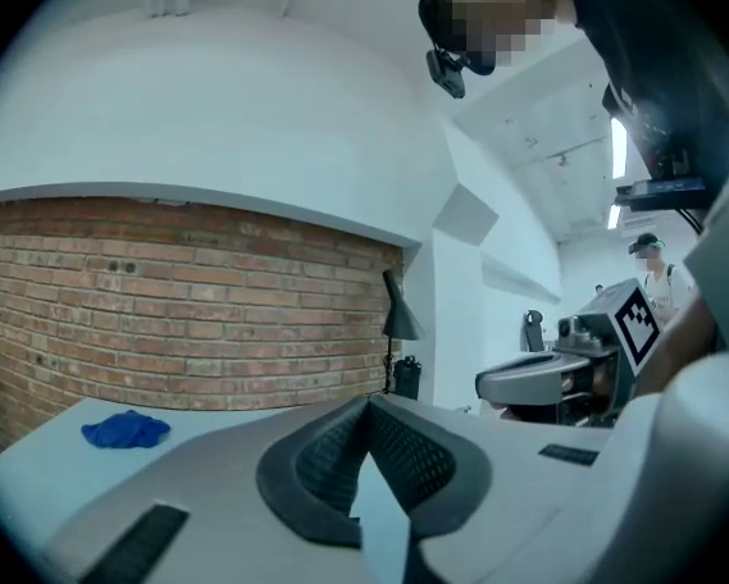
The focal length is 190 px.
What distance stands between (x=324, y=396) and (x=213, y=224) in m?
0.731

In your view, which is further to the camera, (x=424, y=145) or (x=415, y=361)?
(x=424, y=145)

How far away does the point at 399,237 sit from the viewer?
79.5 centimetres

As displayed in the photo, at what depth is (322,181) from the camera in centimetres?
60.5

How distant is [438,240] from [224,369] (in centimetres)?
96.3

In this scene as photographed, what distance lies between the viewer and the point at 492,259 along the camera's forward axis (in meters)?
1.250

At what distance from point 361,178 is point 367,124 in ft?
1.094

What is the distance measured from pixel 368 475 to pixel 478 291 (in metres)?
0.972

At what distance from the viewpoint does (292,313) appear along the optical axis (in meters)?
0.653

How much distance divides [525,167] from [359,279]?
11.754ft

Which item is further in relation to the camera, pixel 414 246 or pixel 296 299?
pixel 414 246

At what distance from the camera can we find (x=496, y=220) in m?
0.923

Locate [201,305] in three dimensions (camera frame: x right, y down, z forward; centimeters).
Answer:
(-50.8, 3.9, 50.0)

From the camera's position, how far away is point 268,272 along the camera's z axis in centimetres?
62.2

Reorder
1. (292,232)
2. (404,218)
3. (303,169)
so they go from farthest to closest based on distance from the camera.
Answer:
(404,218) > (292,232) > (303,169)

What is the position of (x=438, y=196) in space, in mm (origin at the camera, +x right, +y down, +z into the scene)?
(329, -426, 781)

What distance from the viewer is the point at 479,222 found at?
894mm

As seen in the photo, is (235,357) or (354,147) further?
(354,147)

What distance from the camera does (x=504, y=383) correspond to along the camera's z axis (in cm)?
13.3

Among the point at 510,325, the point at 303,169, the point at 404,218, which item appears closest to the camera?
the point at 303,169

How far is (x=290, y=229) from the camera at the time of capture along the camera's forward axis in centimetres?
67.3

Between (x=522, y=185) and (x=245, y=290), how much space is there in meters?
4.078

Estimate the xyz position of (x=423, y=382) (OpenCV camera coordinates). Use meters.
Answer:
(0.254, 0.390, 0.767)
